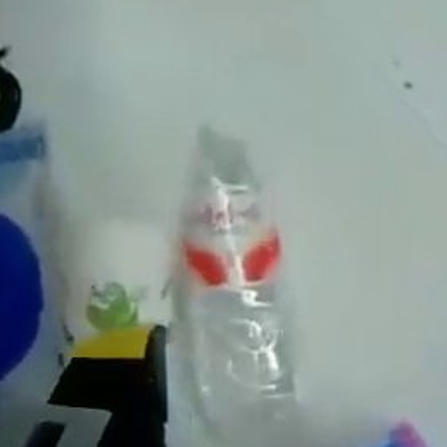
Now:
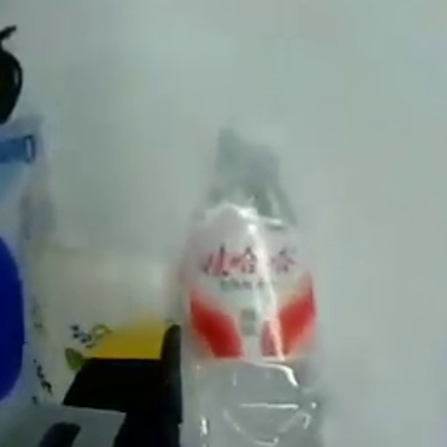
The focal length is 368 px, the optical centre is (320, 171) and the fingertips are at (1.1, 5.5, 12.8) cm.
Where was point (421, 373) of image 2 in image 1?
[383, 320]
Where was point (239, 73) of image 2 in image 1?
[212, 80]
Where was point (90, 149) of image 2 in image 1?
[91, 146]
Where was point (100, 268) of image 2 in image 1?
[111, 234]
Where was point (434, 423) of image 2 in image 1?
[400, 364]
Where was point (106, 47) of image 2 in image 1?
[96, 62]
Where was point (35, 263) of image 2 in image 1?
[51, 240]
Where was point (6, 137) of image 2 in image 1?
[17, 138]
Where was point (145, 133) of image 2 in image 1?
[137, 131]
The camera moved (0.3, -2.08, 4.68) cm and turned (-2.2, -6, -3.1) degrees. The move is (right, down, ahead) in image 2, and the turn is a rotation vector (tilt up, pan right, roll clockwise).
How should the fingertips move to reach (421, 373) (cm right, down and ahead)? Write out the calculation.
In image 1: (383, 320)
Lens distortion: too large to triangulate
Estimated depth ~ 16.6 cm
Right of the camera ~ 5.3 cm
Down from the camera ~ 10.6 cm
From the fingertips = (right, down, depth) - fingertips = (5.3, 10.6, 16.6) - (1.1, 5.5, 12.8) = (4.2, 5.1, 3.8) cm
Between the fingers? no
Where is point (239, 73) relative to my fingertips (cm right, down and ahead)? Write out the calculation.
In image 1: (212, 80)
Lens distortion: too large to triangulate
Estimated depth ~ 25.0 cm
Right of the camera ~ -5.7 cm
Down from the camera ~ -7.0 cm
From the fingertips = (right, down, depth) - fingertips = (-5.7, -7.0, 25.0) - (1.1, 5.5, 12.8) = (-6.8, -12.5, 12.2) cm
Between the fingers? no
